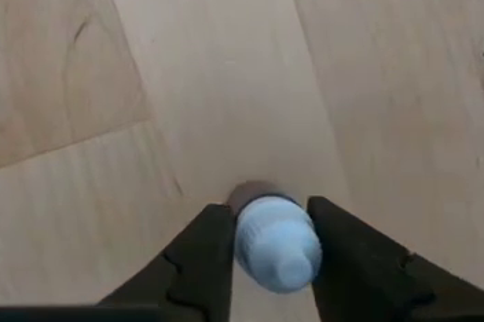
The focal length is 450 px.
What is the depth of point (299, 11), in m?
0.122
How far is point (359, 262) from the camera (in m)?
0.073
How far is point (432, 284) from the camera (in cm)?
6.4
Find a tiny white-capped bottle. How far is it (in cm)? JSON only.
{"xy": [275, 249], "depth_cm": 8.3}
